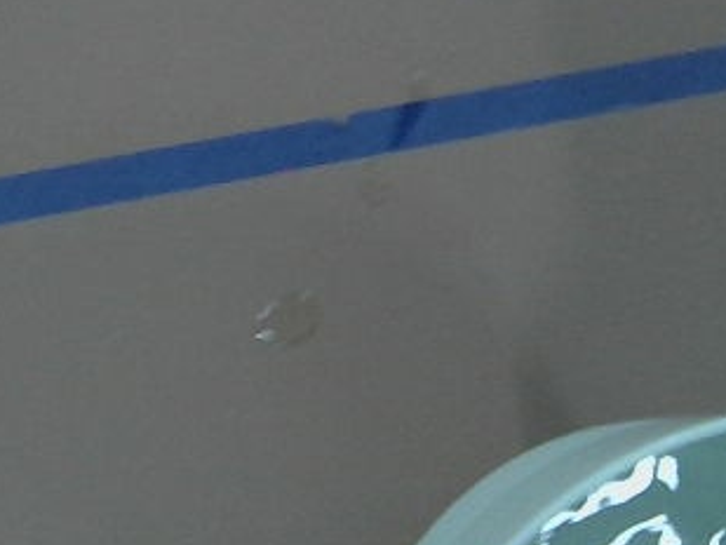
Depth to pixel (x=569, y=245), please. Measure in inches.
9.3in
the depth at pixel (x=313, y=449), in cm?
23.4cm
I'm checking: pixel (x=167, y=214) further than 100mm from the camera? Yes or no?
yes
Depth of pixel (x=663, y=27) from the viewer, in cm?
23.3cm
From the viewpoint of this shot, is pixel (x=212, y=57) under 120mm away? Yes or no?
no
